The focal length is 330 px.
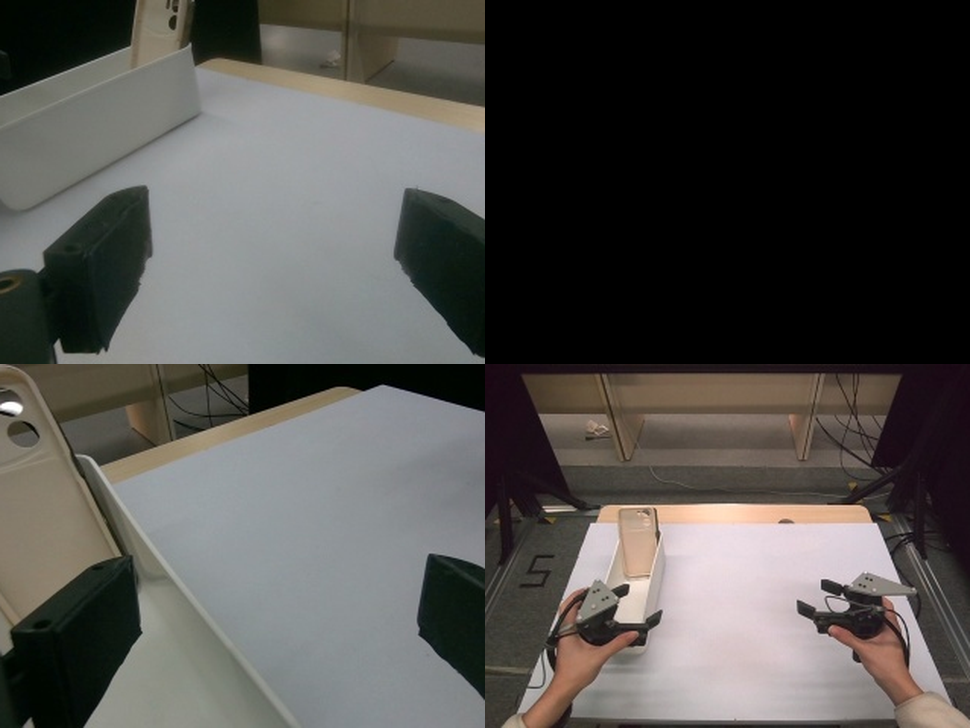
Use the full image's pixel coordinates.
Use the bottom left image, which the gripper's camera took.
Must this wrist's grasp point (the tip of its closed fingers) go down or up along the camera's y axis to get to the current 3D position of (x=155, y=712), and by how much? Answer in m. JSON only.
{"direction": "down", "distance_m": 0.094}

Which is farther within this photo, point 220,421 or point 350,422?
point 220,421

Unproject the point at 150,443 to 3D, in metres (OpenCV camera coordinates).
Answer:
(-0.545, -0.610, 1.973)

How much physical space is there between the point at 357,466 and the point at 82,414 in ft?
4.839

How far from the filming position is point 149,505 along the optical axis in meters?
0.364

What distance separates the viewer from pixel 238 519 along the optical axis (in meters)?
0.338

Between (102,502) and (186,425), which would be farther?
(186,425)

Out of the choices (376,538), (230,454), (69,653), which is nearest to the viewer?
(69,653)

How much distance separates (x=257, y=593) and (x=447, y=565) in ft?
0.620

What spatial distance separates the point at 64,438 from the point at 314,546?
0.716 feet

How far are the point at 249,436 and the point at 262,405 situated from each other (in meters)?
1.220

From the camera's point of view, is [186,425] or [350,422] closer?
[350,422]

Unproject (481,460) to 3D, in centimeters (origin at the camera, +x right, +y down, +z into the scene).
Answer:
(29.8, -10.7, 39.8)

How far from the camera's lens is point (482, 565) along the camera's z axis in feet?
0.900

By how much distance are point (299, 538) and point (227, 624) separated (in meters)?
0.113

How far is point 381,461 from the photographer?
1.339 ft

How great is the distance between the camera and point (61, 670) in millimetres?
63

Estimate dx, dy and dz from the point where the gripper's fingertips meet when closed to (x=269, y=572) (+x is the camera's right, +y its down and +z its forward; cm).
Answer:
(1.0, 1.5, 16.8)

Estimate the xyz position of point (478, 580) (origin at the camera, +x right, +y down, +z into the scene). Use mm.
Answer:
(55, 8, 75)

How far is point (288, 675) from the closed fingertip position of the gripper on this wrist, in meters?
0.127

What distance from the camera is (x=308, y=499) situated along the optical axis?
1.174ft

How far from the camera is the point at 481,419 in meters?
0.481

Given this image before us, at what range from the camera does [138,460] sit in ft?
1.598

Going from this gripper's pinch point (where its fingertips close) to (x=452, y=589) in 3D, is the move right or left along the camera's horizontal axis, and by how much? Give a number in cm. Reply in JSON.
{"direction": "right", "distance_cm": 4.0}

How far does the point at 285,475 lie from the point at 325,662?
0.241 meters

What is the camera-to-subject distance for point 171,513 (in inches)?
13.83

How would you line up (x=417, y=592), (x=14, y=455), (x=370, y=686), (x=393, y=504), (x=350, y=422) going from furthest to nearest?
(x=350, y=422), (x=393, y=504), (x=417, y=592), (x=14, y=455), (x=370, y=686)
